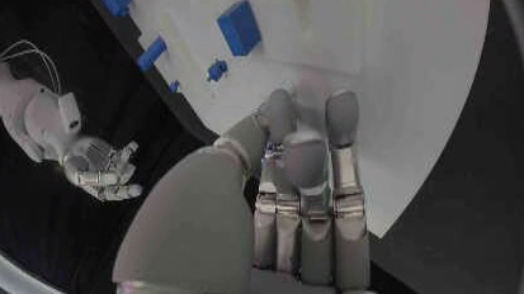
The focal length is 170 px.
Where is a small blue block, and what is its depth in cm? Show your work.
Location: (237, 25)
Endpoints: (230, 8), (251, 48)
Size in the image = √((251 - 230)² + (48 - 8)²) = 45 px
Physical size ≈ 2.2 cm
Depth = focal length × physical size / size in the image = 170 × 2.2 / 45 = 8.3 cm
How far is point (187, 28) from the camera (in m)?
0.147
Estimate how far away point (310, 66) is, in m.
0.092
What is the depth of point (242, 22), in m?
0.080
